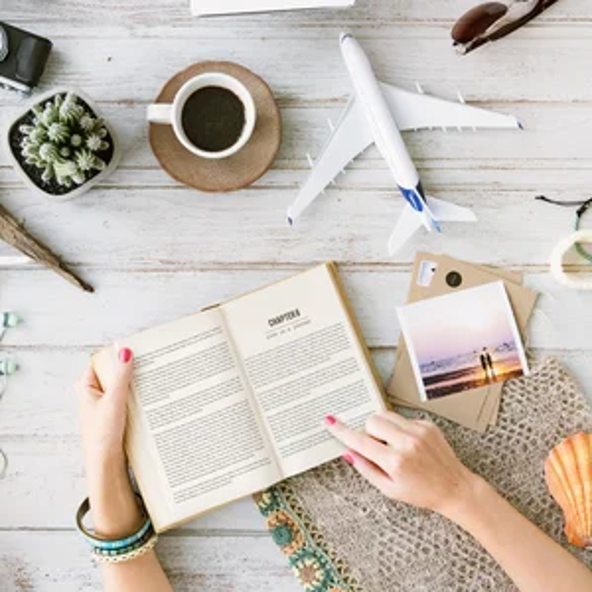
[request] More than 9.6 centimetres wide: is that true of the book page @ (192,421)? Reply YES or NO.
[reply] YES
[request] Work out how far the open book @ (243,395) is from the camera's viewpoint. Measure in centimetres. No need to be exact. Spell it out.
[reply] one hundred eleven centimetres
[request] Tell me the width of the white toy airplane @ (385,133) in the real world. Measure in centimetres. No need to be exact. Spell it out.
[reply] twenty-two centimetres
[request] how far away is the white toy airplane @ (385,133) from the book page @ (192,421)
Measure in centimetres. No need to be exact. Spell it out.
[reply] thirty-five centimetres
